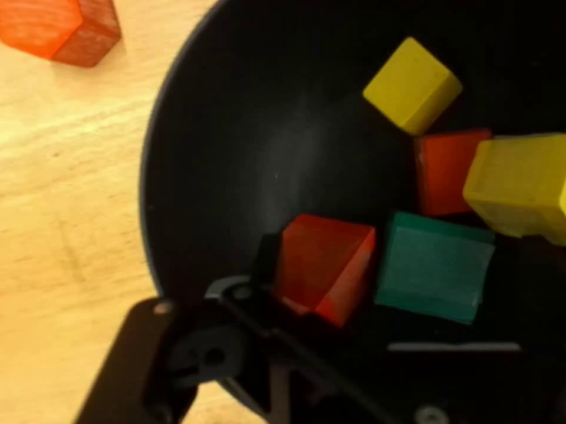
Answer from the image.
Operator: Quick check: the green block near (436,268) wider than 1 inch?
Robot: yes
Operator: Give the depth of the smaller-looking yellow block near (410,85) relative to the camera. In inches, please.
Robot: 6.6 inches
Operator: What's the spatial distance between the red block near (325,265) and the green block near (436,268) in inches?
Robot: 1.8 inches
